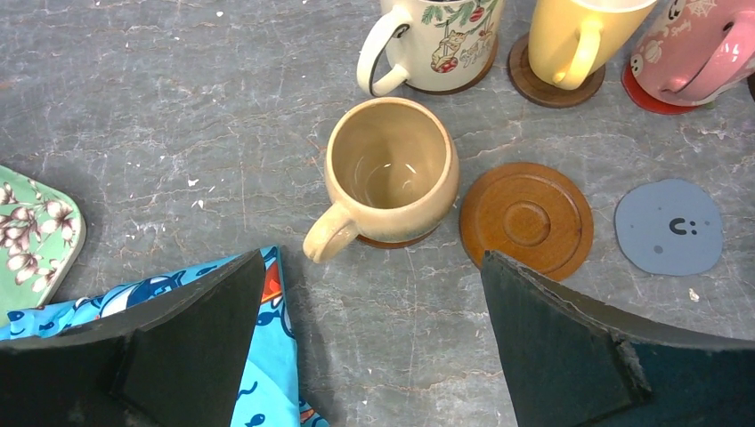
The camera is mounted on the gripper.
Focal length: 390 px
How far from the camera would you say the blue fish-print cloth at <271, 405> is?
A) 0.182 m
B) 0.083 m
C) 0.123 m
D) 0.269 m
D
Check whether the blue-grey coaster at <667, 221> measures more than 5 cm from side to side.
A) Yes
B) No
A
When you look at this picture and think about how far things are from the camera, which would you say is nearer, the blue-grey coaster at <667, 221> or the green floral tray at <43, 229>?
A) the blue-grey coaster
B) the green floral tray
A
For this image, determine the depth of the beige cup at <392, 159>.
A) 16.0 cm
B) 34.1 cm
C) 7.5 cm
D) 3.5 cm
B
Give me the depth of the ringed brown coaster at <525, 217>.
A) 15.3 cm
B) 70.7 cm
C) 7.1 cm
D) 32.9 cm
D
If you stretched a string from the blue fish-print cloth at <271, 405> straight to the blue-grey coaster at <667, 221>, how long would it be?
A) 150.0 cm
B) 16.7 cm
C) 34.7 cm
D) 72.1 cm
C
